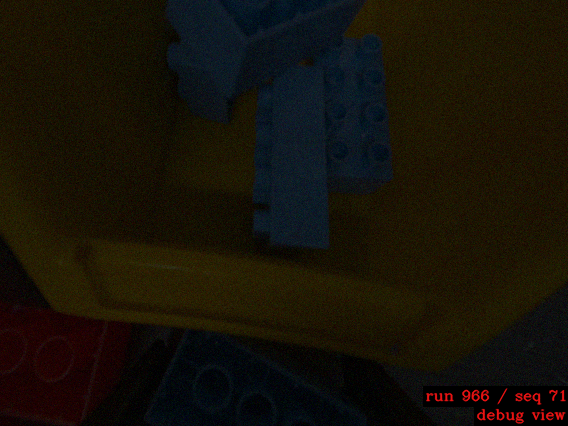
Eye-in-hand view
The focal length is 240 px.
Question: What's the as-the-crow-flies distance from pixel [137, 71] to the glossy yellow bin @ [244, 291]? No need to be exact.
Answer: 3 inches

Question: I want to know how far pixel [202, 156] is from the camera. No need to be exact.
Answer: 4 inches

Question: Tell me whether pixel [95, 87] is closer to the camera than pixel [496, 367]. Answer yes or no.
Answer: yes

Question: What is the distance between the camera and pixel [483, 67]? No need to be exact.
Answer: 3 inches

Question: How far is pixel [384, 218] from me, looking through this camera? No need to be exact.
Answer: 4 inches

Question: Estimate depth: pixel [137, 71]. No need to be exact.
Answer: 3 inches

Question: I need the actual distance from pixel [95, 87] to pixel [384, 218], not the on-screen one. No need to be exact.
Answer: 4 inches

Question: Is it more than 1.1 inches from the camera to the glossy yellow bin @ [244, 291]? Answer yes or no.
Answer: yes

